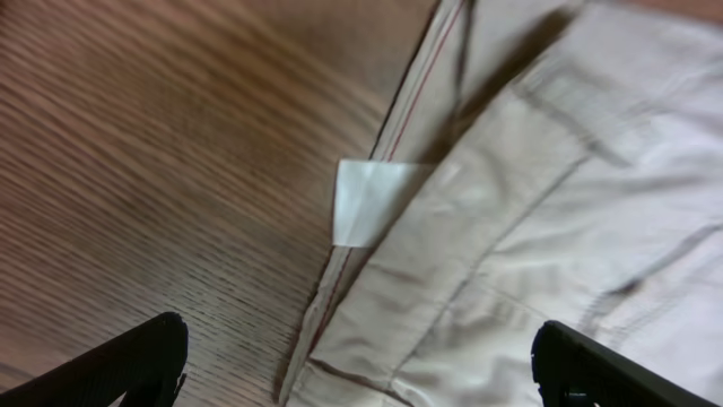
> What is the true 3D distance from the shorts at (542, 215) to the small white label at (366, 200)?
3.3 in
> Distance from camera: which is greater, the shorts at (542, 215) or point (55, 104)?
the shorts at (542, 215)
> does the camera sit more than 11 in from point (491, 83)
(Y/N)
N
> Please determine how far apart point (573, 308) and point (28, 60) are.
10.1 in
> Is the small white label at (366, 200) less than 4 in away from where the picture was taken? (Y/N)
N
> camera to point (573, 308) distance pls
7.1 in
